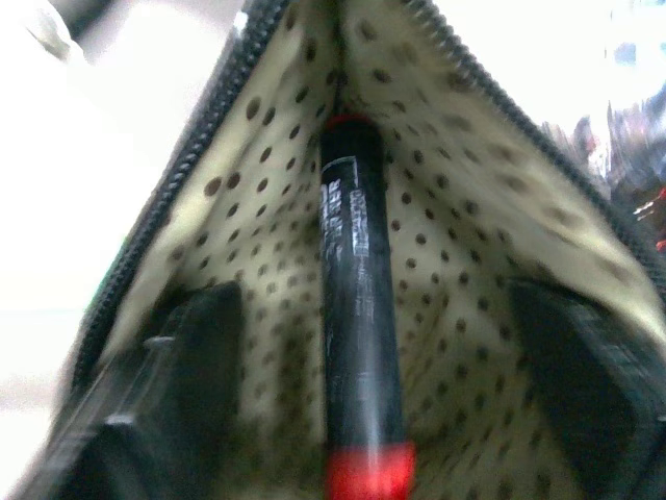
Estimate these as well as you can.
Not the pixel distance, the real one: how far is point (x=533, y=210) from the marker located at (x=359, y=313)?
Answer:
Roughly 4.4 cm.
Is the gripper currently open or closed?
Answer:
The gripper is open, with its two fingers apart.
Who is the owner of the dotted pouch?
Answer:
I cannot tell from the photo who owns the pouch.
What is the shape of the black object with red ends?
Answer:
A long, slender cylinder
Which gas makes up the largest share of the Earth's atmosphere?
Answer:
Nitrogen makes up the largest share of the Earth's atmosphere.
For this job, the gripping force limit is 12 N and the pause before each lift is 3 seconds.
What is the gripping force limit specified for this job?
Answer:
The gripping force limit is 12 N.
